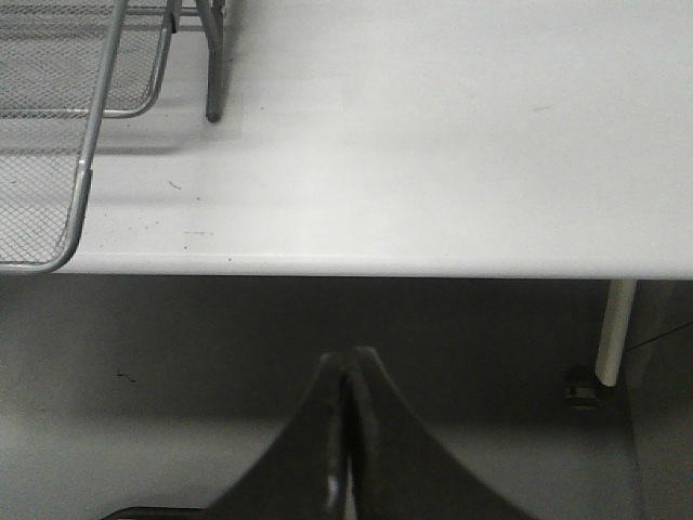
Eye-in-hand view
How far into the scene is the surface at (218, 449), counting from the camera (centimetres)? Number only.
100.7
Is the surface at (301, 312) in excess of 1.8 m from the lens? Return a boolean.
false
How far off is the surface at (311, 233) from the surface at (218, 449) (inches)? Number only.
30.6
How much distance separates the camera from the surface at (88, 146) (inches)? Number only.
10.2
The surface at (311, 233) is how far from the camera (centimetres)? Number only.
36.7
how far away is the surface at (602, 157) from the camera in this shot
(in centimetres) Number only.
37.7
